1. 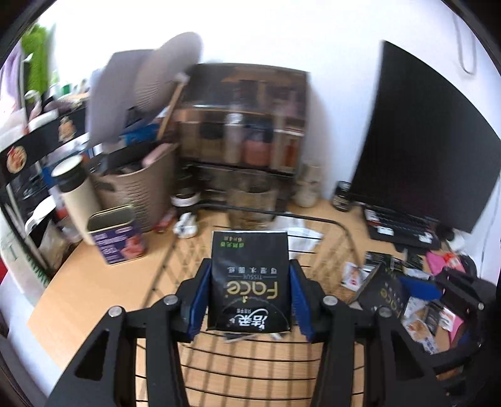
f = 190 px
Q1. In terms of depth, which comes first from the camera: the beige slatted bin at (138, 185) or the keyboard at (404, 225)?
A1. beige slatted bin

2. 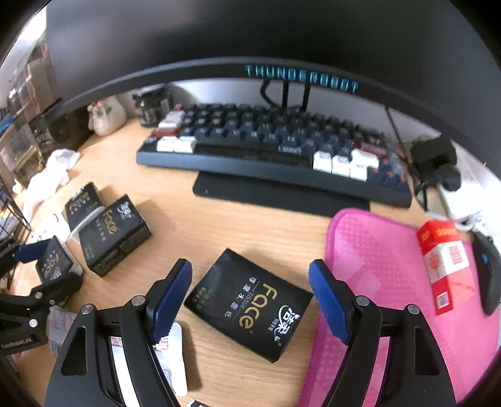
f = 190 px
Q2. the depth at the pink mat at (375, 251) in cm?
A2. 13.0

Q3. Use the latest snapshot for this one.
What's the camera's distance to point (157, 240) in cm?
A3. 14.3

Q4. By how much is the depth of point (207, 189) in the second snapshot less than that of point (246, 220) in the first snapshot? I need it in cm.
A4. 14.6

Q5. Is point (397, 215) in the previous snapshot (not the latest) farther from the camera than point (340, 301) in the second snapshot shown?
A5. Yes

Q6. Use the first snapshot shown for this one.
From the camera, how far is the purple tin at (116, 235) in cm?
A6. 25.4

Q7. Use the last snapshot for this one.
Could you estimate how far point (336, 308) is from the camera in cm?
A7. 6.9

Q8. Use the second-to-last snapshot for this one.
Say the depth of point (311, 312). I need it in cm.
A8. 7.1

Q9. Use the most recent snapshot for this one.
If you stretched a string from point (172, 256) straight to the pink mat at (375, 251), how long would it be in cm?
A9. 16.1

